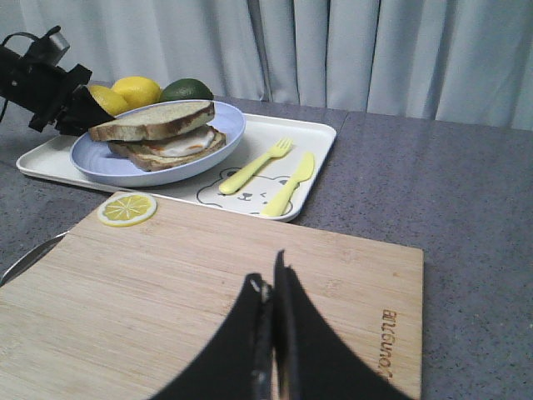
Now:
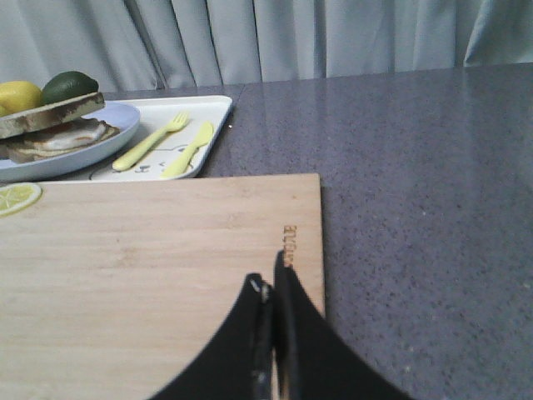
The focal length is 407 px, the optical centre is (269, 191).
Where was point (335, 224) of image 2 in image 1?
[433, 314]
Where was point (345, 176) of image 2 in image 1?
[448, 254]
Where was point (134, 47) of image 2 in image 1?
[249, 58]
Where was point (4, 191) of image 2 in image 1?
[125, 198]
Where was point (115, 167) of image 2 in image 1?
[221, 189]
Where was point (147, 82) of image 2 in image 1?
[254, 92]
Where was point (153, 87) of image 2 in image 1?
[259, 98]
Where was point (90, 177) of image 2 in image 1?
[198, 195]
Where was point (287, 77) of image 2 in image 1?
[394, 111]
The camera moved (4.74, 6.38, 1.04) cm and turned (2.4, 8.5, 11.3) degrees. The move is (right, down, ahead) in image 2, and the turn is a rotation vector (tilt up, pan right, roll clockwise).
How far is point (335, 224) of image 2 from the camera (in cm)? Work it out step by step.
Same point in image 1: (433, 314)
Lens distortion: small
Corrected for the turn = (433, 314) rotated by (-2.4, -8.5, -11.3) degrees = (389, 298)
Shift in y = 298 − 224 = 74 px
Pixels from centre = 298 − 191 = 107 px
Depth = (focal length × move down − pixels from centre × move ahead) / shift = (407 × 6.38 − 107 × 1.04) / 74 = (2596.66 − 111.28) / 74 = 2485.38 / 74 = 33.6 cm
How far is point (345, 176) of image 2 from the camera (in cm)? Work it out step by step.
Same point in image 1: (448, 254)
Lens distortion: small
Corrected for the turn = (448, 254) rotated by (-2.4, -8.5, -11.3) degrees = (391, 239)
Shift in y = 239 − 176 = 63 px
Pixels from centre = 239 − 191 = 48 px
Depth = (focal length × move down − pixels from centre × move ahead) / shift = (407 × 6.38 − 48 × 1.04) / 63 = (2596.66 − 49.92) / 63 = 2546.74 / 63 = 40.4 cm
